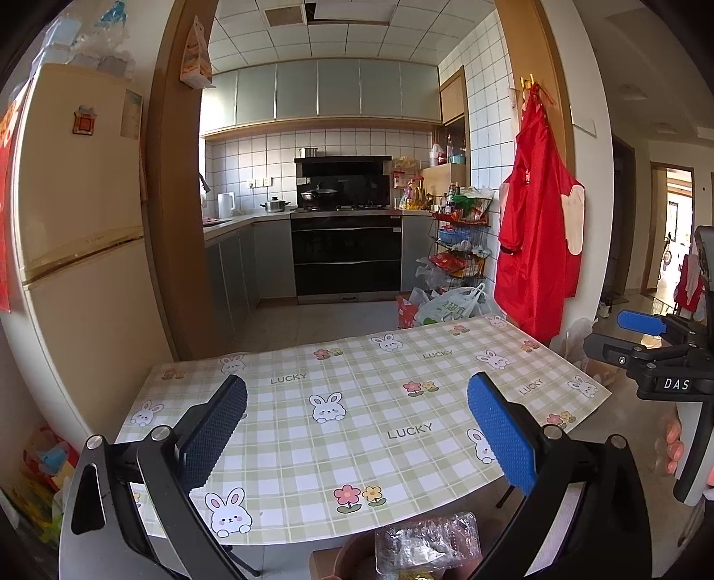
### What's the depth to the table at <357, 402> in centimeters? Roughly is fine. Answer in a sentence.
It's about 58 cm away.

